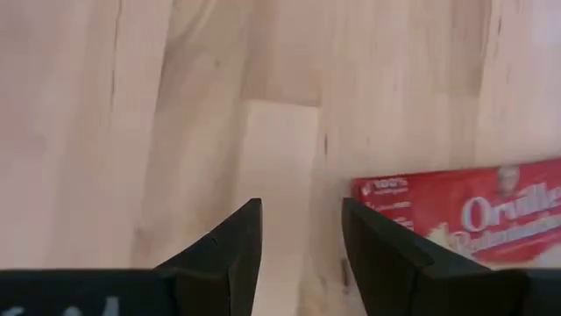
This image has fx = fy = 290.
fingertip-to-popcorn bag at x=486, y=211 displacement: Right: 9.9 centimetres / down: 2.2 centimetres / forward: 3.4 centimetres.
